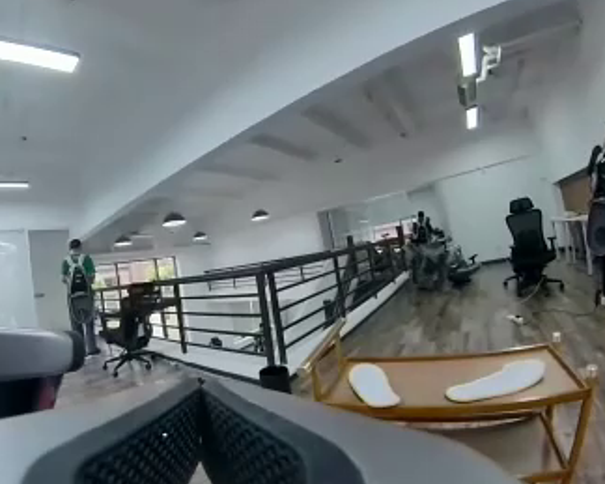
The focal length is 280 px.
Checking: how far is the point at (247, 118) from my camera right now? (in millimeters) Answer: It's 2233 mm away.
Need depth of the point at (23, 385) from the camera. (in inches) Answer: The depth is 4 in.
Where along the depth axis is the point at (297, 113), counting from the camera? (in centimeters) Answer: It's about 219 cm away.
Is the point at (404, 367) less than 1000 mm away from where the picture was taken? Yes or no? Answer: yes
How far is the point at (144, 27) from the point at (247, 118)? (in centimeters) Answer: My estimate is 160 cm.
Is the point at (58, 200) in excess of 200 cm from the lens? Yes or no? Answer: yes
